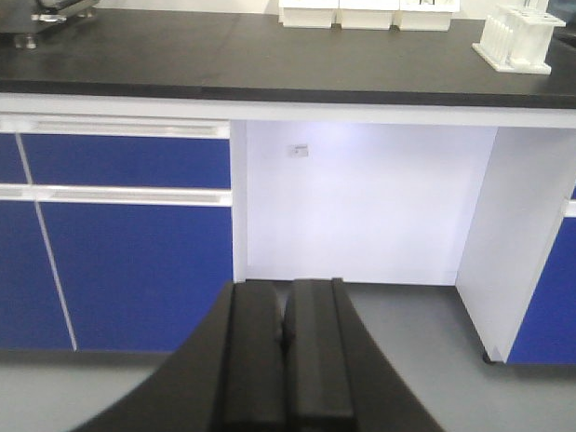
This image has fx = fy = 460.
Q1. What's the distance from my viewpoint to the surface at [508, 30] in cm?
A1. 91.7

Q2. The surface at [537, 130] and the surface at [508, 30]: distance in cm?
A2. 23.0

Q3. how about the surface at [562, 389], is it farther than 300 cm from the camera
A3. no

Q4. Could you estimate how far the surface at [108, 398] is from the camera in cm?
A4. 108.7

